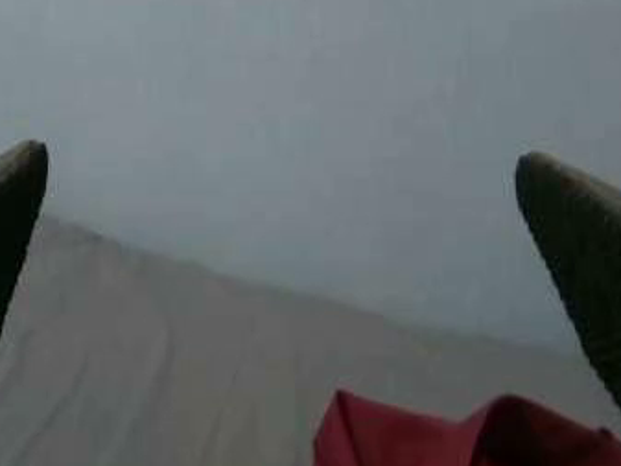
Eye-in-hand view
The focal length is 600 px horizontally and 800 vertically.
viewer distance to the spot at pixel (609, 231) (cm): 10.3
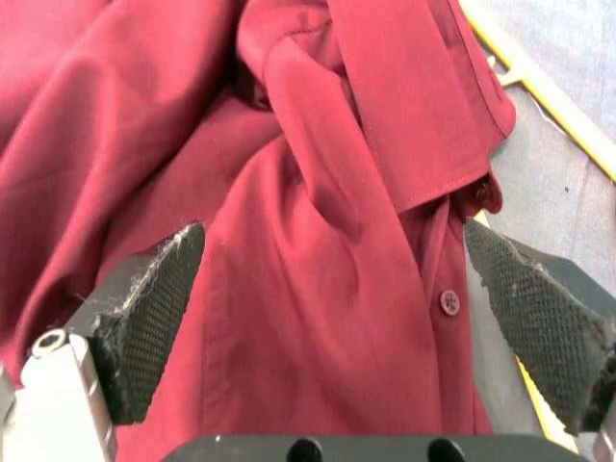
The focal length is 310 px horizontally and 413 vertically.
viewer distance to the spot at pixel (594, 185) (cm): 20.7
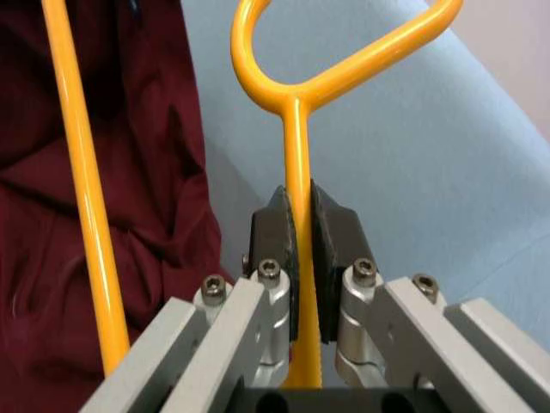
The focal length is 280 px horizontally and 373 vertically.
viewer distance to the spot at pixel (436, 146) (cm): 42.8
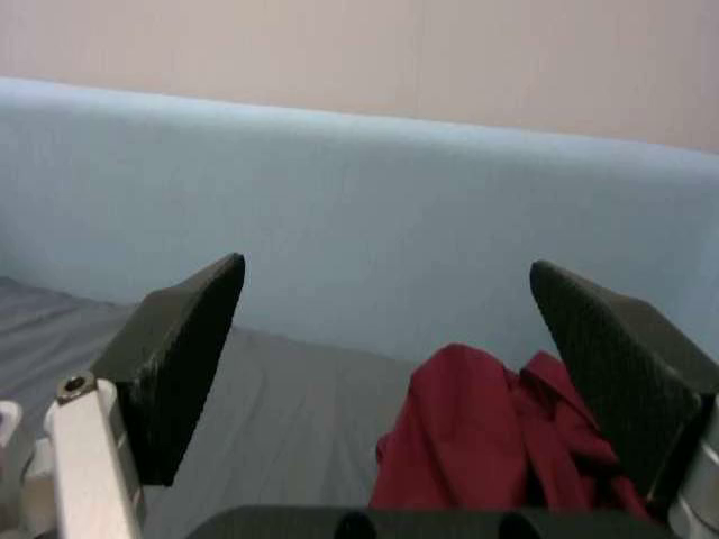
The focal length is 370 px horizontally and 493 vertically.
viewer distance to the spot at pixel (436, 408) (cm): 41.4
